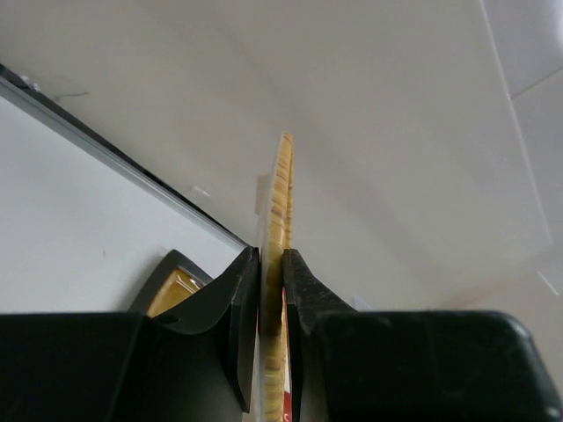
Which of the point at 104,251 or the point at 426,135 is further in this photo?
the point at 426,135

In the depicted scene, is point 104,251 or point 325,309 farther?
point 104,251

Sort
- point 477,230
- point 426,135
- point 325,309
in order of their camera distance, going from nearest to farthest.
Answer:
1. point 325,309
2. point 426,135
3. point 477,230

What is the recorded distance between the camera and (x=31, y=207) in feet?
1.313

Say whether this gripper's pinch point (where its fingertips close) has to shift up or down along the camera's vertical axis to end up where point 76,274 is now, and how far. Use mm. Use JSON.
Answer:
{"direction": "down", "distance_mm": 53}

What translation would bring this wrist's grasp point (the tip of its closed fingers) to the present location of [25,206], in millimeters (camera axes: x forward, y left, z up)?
(246, 295, 28)

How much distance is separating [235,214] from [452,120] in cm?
43.3

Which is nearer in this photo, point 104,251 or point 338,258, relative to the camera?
point 104,251

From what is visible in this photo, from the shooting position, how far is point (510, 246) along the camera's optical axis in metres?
0.857

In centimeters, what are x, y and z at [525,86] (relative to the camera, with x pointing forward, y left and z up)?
(58.1, -41.2, 22.1)

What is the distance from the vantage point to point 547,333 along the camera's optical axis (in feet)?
2.703

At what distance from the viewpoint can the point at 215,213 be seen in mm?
683

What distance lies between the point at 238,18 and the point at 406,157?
373 mm

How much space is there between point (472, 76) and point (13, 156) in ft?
2.155

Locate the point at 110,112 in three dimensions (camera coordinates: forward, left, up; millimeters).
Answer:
(523, 266, 158)

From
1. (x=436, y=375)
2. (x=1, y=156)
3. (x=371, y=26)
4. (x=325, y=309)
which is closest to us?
(x=436, y=375)

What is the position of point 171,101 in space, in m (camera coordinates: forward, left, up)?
(0.520, 0.172, 0.174)

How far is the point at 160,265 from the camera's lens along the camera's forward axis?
481mm

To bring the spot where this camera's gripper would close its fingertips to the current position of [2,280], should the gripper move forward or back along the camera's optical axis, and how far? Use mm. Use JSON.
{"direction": "forward", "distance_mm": 189}

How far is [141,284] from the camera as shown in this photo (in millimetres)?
466

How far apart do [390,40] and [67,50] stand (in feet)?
1.459

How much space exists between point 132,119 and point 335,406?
58.3 centimetres

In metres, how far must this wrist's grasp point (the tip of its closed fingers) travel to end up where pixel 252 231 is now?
0.582

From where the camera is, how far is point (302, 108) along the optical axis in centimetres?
54.7

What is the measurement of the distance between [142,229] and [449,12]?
1.760 feet

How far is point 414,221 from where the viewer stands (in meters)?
0.753

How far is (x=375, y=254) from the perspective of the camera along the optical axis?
32.28 inches
